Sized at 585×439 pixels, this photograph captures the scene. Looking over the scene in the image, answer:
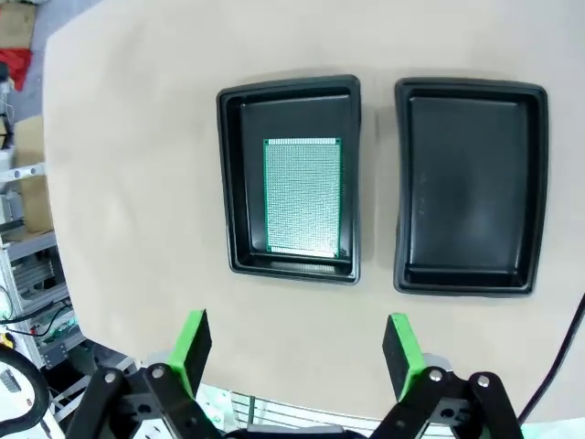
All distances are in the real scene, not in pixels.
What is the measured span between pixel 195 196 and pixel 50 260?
2005mm

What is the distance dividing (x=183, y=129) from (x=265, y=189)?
0.12 metres

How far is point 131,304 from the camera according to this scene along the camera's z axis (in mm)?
459

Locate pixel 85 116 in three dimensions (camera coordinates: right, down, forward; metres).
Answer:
(-0.314, -0.168, 0.405)

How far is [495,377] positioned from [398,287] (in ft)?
0.67

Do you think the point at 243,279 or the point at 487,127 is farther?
the point at 243,279

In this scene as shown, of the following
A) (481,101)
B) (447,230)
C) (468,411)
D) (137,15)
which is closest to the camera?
(468,411)

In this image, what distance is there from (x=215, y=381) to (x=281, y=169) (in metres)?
0.33

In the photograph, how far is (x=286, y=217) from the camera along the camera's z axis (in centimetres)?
33.8

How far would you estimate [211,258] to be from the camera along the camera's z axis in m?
0.38

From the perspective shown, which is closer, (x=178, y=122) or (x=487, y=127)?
(x=487, y=127)

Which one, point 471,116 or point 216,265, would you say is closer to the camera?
point 471,116

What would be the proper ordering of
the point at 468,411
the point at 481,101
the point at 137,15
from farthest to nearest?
1. the point at 137,15
2. the point at 481,101
3. the point at 468,411

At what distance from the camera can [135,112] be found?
14.60 inches

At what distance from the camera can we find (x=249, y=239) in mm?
355

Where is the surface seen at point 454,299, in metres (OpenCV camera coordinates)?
(0.165, 0.073, 0.300)

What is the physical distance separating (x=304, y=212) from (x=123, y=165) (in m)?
0.26

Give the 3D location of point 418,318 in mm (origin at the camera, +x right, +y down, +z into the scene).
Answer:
(131, 96, 317)

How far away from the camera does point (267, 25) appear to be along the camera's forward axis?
29.3 cm

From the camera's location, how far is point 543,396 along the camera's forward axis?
0.28m

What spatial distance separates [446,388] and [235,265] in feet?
0.91

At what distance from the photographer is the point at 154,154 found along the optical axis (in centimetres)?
37.6

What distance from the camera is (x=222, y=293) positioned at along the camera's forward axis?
0.39 metres
